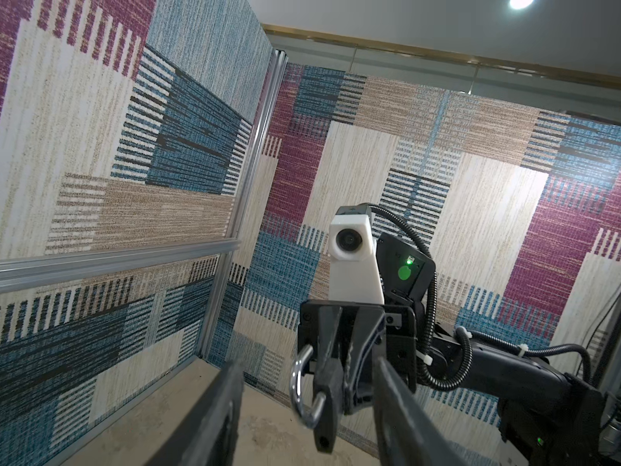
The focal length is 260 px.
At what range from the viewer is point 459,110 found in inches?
26.59

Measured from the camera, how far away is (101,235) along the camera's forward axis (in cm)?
46.5

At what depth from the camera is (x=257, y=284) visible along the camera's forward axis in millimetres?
857

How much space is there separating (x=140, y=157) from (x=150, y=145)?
0.029 m

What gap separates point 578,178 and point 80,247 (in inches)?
41.64

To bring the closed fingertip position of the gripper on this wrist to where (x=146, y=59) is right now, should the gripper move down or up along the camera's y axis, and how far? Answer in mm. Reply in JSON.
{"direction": "up", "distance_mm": 319}

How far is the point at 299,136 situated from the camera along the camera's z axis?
792 millimetres

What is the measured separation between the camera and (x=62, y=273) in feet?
1.222

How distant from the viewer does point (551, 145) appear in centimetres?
63.7

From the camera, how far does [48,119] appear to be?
336mm

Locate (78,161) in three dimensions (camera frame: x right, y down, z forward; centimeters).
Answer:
(-35.0, -10.1, 38.7)

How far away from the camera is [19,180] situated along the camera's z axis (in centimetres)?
33.2

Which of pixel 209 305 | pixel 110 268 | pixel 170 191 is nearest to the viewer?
pixel 110 268

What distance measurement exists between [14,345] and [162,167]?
34.9 cm

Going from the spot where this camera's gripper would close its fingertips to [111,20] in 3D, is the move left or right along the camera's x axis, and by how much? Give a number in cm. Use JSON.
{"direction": "left", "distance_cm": 28.1}

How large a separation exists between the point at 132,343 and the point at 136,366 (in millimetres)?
78

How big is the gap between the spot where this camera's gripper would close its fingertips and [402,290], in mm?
220

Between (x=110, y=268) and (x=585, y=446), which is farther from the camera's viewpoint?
(x=110, y=268)

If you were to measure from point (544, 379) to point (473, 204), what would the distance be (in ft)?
1.445

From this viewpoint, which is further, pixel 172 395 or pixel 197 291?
pixel 197 291

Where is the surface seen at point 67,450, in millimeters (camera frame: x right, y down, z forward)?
(-470, 394, 510)

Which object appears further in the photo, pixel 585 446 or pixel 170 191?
pixel 170 191

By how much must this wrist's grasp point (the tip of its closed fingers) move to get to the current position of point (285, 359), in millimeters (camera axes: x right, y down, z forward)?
(-79, 331, 753)

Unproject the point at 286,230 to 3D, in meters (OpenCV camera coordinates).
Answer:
(-0.077, -0.008, 0.820)

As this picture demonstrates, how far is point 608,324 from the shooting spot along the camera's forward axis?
2.086ft

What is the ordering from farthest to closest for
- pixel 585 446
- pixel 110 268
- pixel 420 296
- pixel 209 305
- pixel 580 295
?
pixel 209 305, pixel 580 295, pixel 110 268, pixel 585 446, pixel 420 296

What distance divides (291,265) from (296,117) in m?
0.427
